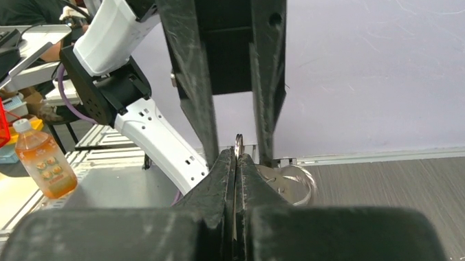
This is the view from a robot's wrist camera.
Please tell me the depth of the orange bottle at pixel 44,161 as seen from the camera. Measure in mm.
661
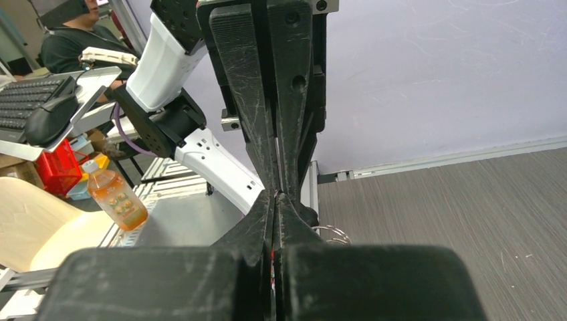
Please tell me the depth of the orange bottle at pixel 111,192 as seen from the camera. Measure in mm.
679
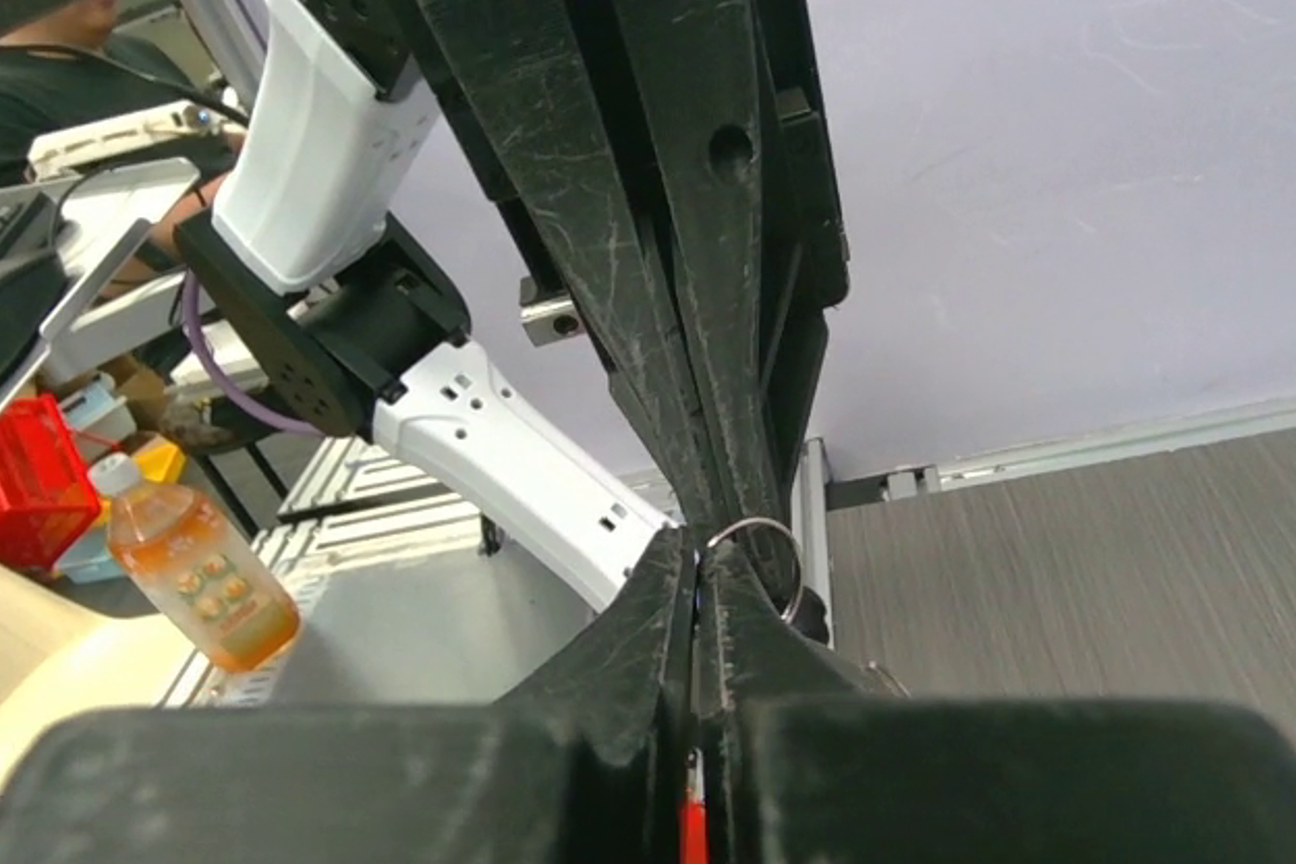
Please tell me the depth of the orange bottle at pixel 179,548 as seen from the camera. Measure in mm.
673
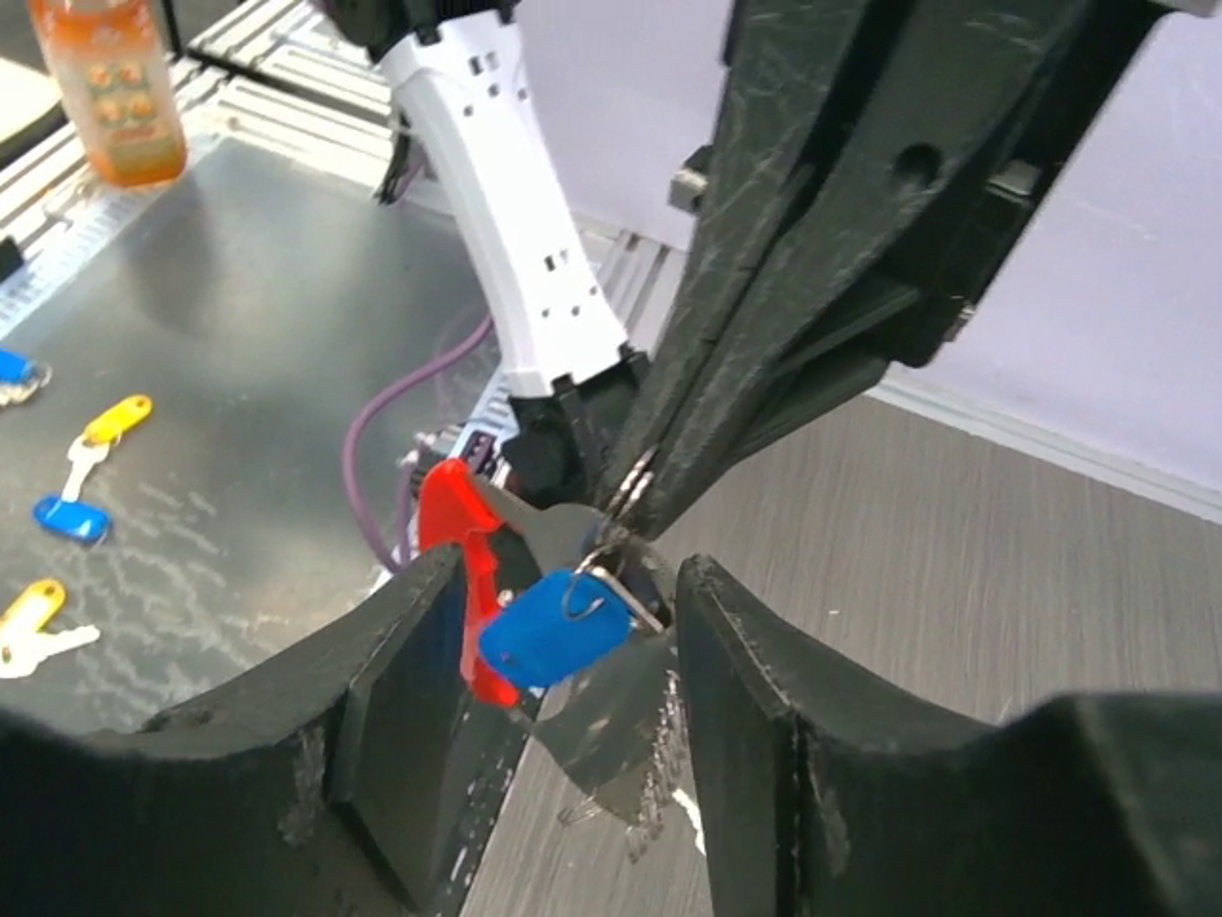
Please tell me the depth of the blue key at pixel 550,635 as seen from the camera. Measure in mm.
171
